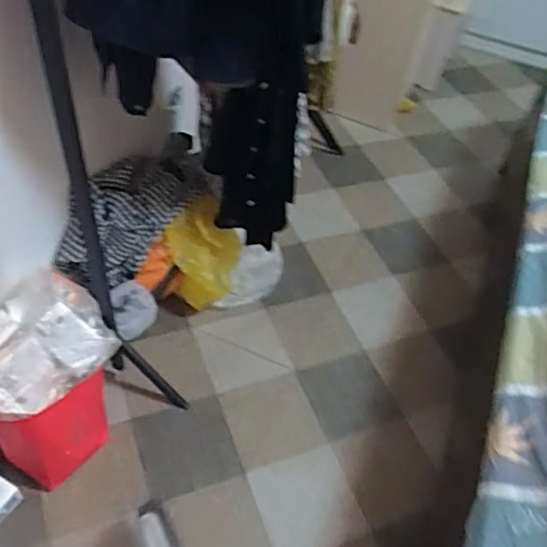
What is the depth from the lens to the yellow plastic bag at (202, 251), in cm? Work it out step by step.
Opposite edges: (203, 194), (203, 309)
Actual size across the view ≈ 29.7 cm
Apparent size = 309 − 194 = 115 px
Focal length ≈ 570 px
Distance from the camera = focal length × actual size / apparent size = 570 × 29.7 / 115 = 147.2 cm
